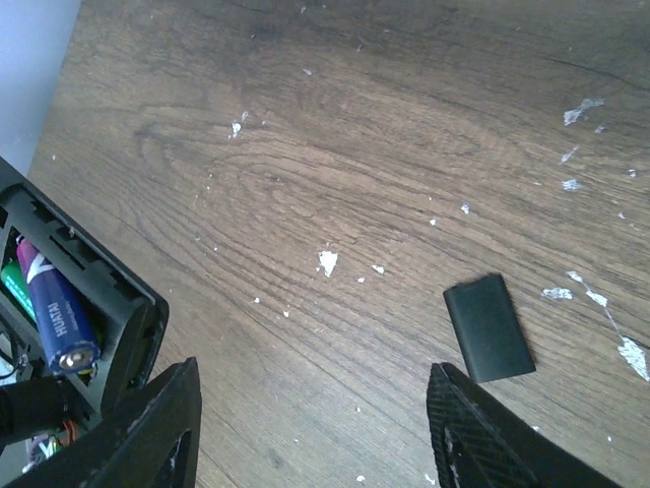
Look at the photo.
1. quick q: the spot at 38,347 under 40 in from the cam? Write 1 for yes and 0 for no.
1
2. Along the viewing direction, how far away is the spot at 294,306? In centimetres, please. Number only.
33.1
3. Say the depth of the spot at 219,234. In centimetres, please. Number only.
37.7
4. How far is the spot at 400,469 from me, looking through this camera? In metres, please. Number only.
0.278
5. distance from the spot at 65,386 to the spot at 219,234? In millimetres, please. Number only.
276
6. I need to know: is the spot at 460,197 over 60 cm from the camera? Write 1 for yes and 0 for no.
0
